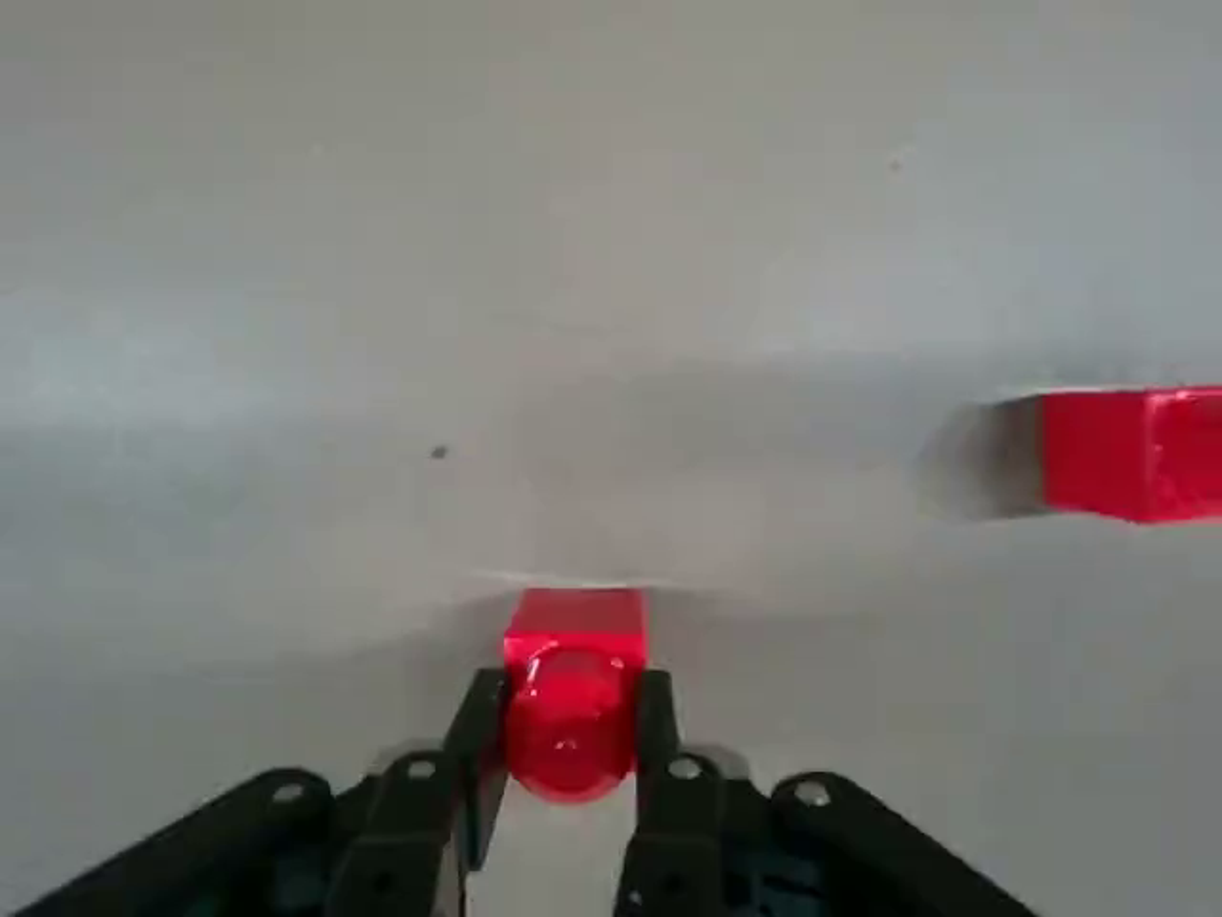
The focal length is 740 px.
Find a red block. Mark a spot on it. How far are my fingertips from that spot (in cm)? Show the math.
Where the fingertips would meet: at (575, 709), depth ≈ 15.6 cm
Red block: at (1135, 457), depth ≈ 15.6 cm
Forward = object depth - fingertip depth = 15.6 - 15.6 = 0.0 cm
Right of the fingertips ≈ 11.9 cm
Down from the fingertips ≈ -5.3 cm
Distance = √(forward² + right² + down²) = √(0.0² + 11.9² + (-5.3)²) = 13.0 cm
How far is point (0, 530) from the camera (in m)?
0.179
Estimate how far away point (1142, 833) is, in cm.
20.6
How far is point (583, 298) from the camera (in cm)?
18.3
